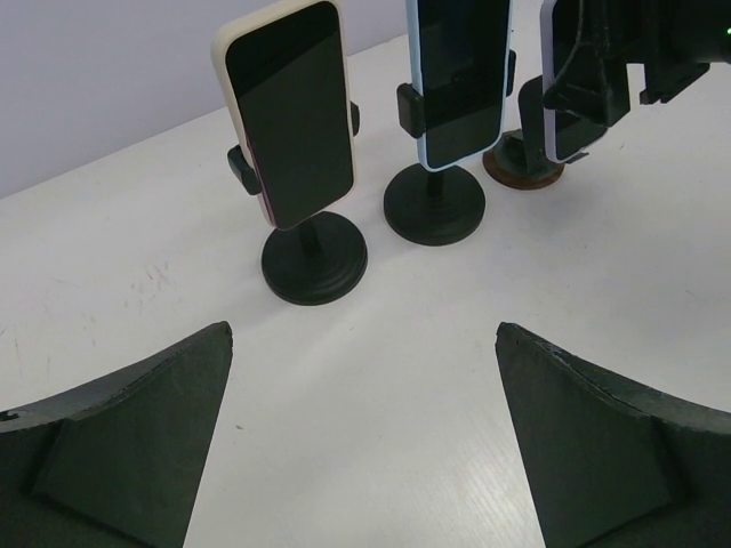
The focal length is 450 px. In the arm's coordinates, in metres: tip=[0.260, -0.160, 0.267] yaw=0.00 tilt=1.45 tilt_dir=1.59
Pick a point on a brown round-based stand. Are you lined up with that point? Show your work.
Brown round-based stand: pixel (523, 171)
Spot straight below the gripper: (395, 468)
Offset right in the picture ≈ 0.154 m
Offset up in the picture ≈ 0.309 m
Picture right, in the arm's axes = (cos(yaw), sin(yaw)) = (cos(0.00), sin(0.00)) = (1.000, 0.000)
Picture up, in the arm's axes = (-sin(yaw), cos(yaw)) = (0.000, 1.000)
Move = offset right × picture right + offset up × picture up = 0.154 × (1.000, 0.000) + 0.309 × (0.000, 1.000) = (0.154, 0.309) m
Goal = tip + move = (0.260, -0.160) + (0.154, 0.309) = (0.414, 0.149) m
Distance to move = √(0.154² + 0.309²) = 0.345 m
Lined up (within 0.02 m)? 0.345 ≥ 0.02, so no
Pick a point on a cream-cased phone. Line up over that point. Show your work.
Cream-cased phone: pixel (288, 114)
Spot straight below the gripper: (395, 468)
Offset right in the picture ≈ -0.049 m
Offset up in the picture ≈ 0.156 m
Picture right, in the arm's axes = (cos(yaw), sin(yaw)) = (cos(0.00), sin(0.00)) = (1.000, 0.000)
Picture up, in the arm's axes = (-sin(yaw), cos(yaw)) = (0.000, 1.000)
Move = offset right × picture right + offset up × picture up = -0.049 × (1.000, 0.000) + 0.156 × (0.000, 1.000) = (-0.049, 0.156) m
Goal = tip + move = (0.260, -0.160) + (-0.049, 0.156) = (0.211, -0.004) m
Distance to move = √((-0.049)² + 0.156²) = 0.164 m
Lined up to begin with (within 0.02 m)? 0.164 ≥ 0.02, so no
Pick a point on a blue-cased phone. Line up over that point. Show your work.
Blue-cased phone: pixel (460, 80)
Spot straight below the gripper: (395, 468)
Offset right in the picture ≈ 0.062 m
Offset up in the picture ≈ 0.228 m
Picture right, in the arm's axes = (cos(yaw), sin(yaw)) = (cos(0.00), sin(0.00)) = (1.000, 0.000)
Picture up, in the arm's axes = (-sin(yaw), cos(yaw)) = (0.000, 1.000)
Move = offset right × picture right + offset up × picture up = 0.062 × (1.000, 0.000) + 0.228 × (0.000, 1.000) = (0.062, 0.228) m
Goal = tip + move = (0.260, -0.160) + (0.062, 0.228) = (0.322, 0.068) m
Distance to move = √(0.062² + 0.228²) = 0.236 m
Lined up to begin with (within 0.02 m)? 0.236 ≥ 0.02, so no
